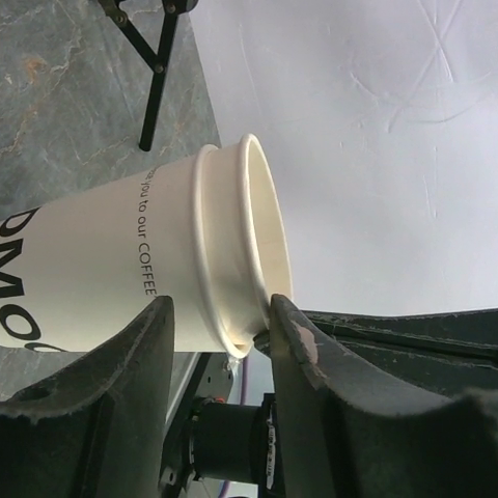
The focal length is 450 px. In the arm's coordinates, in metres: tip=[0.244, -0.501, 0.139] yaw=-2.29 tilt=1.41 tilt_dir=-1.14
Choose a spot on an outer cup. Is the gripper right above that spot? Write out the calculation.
Outer cup: at (171, 232)
Going straight down, the gripper lands at: (95, 312)
Error right in the picture ≈ -0.008 m, ignoring height (the point only appears right of the landing spot because of the viewpoint)
Error up in the picture ≈ 0.025 m
Picture right, in the arm's axes = (cos(yaw), sin(yaw)) = (cos(-2.29), sin(-2.29)) = (-0.659, -0.752)
Picture up, in the arm's axes = (-sin(yaw), cos(yaw)) = (0.752, -0.659)
Move = error right · picture right + error up · picture up = -0.008 · (-0.659, -0.752) + 0.025 · (0.752, -0.659) = (0.024, -0.010) m
New position = tip + move = (0.244, -0.501) + (0.024, -0.010) = (0.268, -0.511) m
Distance to move = √(0.024² + (-0.010)²) = 0.026 m
Lined up (within 0.02 m)? 0.026 ≥ 0.02, so no
